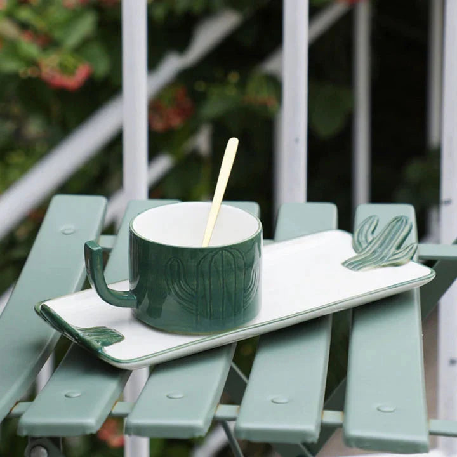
Depth reading at the gold spoon at (x=221, y=188) in mm?

1038 mm

Find the distance between the green chair slat at (x=387, y=364) and the camera. [mm]

964 mm

How far does pixel (x=364, y=291) lie from the point of view of this shot in mm?

1028 mm

